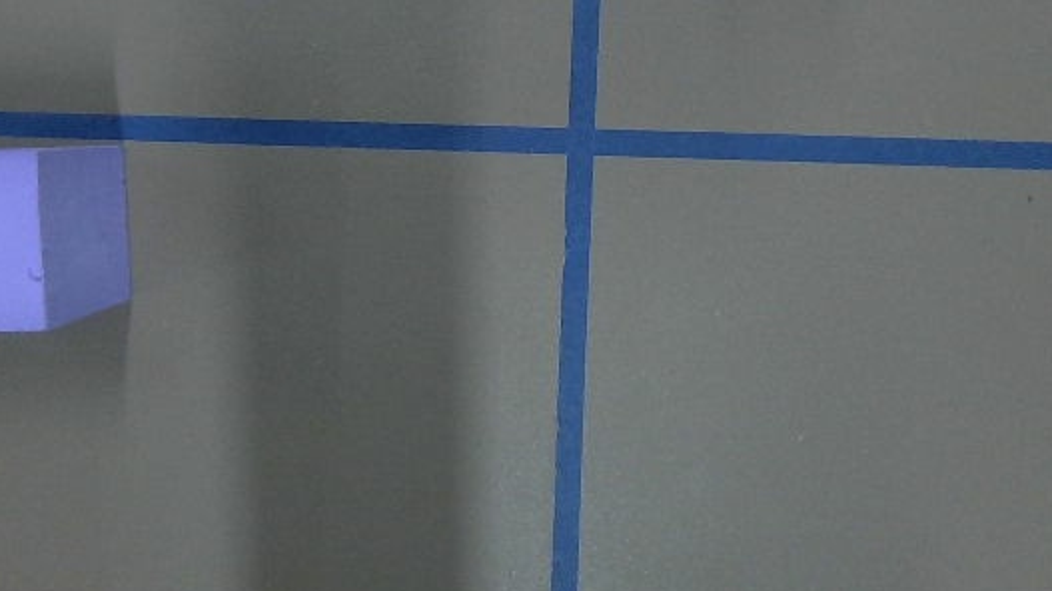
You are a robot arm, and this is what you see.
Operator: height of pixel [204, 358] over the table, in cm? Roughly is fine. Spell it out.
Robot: Zero centimetres
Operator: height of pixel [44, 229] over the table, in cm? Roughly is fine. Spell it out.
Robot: Six centimetres
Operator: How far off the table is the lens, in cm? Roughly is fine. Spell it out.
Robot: Thirty-five centimetres
